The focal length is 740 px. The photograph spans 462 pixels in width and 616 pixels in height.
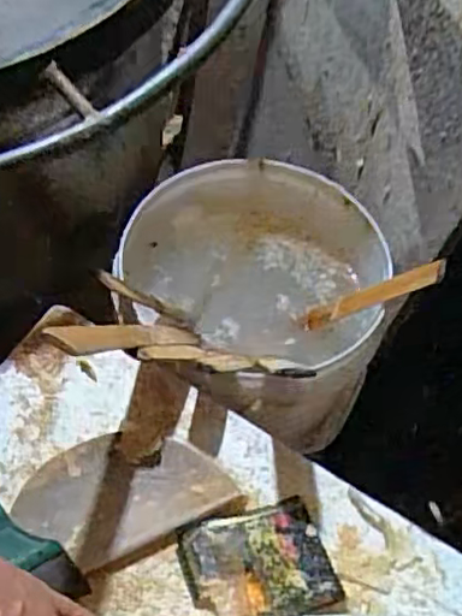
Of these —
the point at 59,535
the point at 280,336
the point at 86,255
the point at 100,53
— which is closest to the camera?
the point at 59,535

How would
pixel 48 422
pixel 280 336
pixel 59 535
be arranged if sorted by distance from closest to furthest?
pixel 59 535, pixel 48 422, pixel 280 336

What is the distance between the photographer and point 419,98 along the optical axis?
0.870 meters

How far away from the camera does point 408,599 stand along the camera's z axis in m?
0.592

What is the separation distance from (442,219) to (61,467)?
0.495 metres

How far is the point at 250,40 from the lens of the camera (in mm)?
1367

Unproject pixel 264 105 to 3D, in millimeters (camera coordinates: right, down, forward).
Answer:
(54, -359, 1372)

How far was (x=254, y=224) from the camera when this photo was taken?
920 mm

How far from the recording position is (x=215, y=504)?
0.608m

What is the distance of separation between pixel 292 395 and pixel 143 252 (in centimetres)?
25.1

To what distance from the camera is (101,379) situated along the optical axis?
668 mm

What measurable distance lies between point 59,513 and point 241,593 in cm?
15.9

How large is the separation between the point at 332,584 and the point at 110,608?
6.99 inches

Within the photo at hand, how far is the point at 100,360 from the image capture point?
2.214ft

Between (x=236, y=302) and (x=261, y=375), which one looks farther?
(x=236, y=302)

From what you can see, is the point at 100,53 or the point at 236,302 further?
the point at 236,302

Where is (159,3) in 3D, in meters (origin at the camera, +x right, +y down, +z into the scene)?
(-0.073, -0.298, 0.752)

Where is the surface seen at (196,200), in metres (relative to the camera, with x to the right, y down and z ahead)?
(-0.043, -0.126, 0.892)

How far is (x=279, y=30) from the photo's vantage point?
4.207 ft

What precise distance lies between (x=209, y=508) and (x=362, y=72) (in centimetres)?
66.9

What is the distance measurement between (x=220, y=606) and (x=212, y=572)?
27 mm

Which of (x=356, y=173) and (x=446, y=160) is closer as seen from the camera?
(x=446, y=160)

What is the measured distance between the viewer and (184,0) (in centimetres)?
112.6
